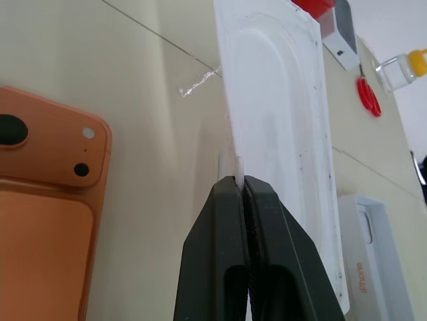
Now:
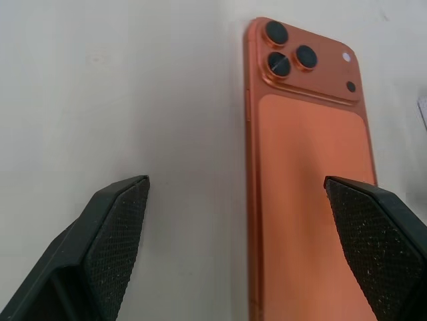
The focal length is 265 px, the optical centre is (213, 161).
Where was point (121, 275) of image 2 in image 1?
on the gripper
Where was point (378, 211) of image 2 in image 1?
on the gripper
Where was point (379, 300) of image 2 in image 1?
on the gripper
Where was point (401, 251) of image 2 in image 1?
on the gripper
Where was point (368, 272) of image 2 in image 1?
on the gripper
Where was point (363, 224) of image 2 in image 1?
on the gripper
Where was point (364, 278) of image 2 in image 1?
on the gripper
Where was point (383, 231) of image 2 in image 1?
on the gripper
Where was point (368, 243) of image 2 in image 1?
on the gripper
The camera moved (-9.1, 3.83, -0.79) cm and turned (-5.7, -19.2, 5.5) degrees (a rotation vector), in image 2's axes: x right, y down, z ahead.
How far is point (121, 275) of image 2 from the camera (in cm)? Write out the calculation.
Match in image 1: it moves with the camera, so can't triangulate
Estimated depth ≈ 7.2 cm
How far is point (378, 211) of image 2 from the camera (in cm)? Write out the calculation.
Match in image 1: it moves with the camera, so can't triangulate
Estimated depth ≈ 6.9 cm
